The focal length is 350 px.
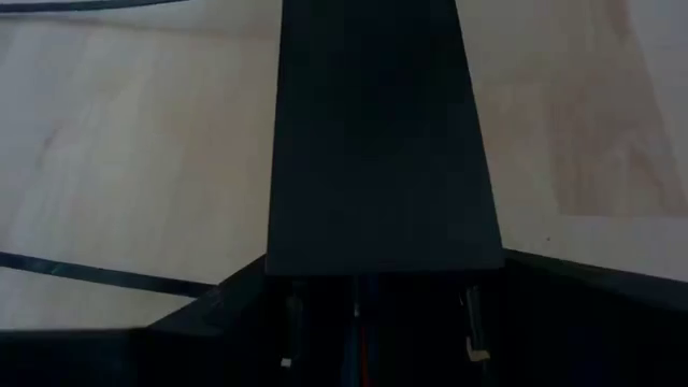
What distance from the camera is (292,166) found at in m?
0.085

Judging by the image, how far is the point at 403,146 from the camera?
86 mm

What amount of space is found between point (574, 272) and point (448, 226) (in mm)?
26

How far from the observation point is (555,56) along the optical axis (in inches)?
5.83

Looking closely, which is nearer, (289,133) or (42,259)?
(289,133)

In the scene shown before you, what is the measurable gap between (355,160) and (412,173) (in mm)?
14

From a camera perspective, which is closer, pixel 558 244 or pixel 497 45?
pixel 558 244

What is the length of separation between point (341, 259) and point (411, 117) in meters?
0.040

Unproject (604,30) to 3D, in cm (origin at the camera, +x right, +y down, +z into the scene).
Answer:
(11.3, -7.3, 15.1)

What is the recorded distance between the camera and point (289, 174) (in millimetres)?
84

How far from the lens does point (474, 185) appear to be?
8.3 cm

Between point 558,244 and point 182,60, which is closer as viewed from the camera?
point 558,244

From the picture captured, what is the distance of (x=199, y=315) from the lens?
6.0 cm

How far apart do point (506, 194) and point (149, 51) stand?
0.176 m

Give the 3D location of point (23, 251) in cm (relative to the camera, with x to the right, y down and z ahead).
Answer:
(-12.7, 2.1, 13.6)

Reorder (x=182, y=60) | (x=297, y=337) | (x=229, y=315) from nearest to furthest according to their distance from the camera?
(x=229, y=315), (x=297, y=337), (x=182, y=60)

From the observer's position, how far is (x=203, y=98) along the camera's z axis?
0.511 ft

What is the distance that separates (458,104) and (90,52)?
7.24 inches

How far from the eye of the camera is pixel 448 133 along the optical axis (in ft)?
0.284

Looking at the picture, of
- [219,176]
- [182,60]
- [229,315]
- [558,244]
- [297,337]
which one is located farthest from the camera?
[182,60]

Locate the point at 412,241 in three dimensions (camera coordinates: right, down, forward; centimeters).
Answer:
(1.5, 1.0, 7.9)

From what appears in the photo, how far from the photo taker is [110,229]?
136 millimetres

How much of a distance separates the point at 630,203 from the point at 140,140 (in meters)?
0.194
